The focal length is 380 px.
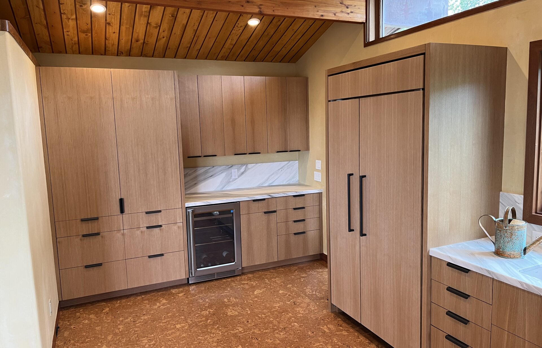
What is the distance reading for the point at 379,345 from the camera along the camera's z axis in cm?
279

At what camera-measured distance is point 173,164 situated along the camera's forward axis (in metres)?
3.77

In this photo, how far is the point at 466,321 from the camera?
2072 millimetres

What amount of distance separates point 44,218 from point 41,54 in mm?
1798

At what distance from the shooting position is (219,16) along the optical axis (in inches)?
143

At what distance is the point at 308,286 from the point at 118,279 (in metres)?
1.88

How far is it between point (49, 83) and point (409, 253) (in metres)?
3.27

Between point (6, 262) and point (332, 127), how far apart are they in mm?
2358

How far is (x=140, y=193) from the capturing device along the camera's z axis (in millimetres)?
3680

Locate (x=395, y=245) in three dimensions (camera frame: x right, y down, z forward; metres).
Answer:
(0.83, 0.47, 2.51)

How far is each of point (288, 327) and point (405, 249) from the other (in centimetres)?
124

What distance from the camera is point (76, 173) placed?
3.46 meters

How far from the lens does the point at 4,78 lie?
209 cm

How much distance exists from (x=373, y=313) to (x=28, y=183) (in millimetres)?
2506

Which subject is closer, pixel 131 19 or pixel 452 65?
pixel 452 65

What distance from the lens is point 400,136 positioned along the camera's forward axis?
2373 millimetres

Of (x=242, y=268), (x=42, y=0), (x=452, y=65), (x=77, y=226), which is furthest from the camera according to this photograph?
(x=242, y=268)

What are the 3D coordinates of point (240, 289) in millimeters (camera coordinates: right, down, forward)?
(-305, 1174, 3820)

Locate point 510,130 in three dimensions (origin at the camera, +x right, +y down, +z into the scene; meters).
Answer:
(1.52, -0.28, 2.40)

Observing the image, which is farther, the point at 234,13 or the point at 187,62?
the point at 187,62

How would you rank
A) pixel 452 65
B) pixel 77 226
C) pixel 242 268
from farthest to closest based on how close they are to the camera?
1. pixel 242 268
2. pixel 77 226
3. pixel 452 65

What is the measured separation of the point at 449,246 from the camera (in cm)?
230

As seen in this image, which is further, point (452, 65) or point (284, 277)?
point (284, 277)
